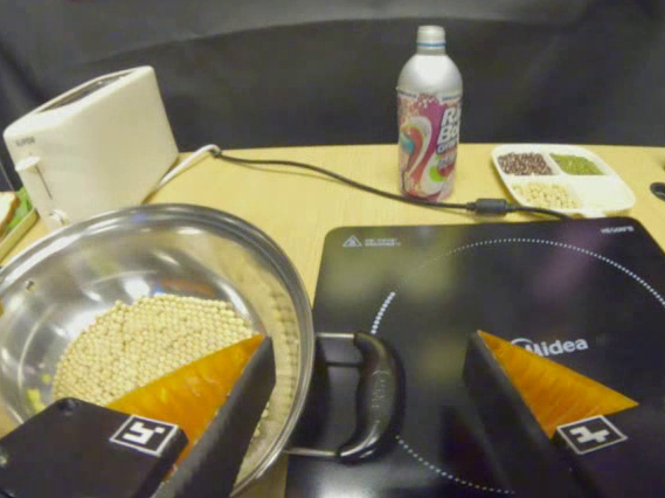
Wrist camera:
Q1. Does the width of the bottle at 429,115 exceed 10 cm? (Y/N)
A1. N

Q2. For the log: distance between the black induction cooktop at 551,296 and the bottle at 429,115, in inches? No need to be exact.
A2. That's roughly 9 in.

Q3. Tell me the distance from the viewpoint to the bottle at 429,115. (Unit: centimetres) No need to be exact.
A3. Looks like 35 cm.

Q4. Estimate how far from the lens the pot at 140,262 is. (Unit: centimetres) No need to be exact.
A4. The camera is 26 cm from the pot at 140,262.

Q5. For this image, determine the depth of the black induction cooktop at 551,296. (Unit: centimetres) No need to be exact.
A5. Approximately 22 cm.

